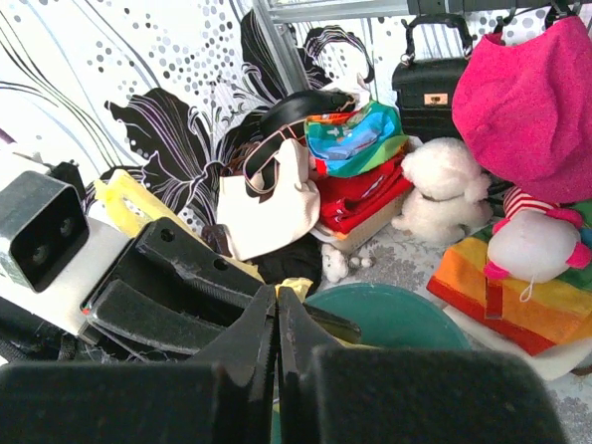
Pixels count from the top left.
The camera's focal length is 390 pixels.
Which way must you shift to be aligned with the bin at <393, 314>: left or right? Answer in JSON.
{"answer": "right"}
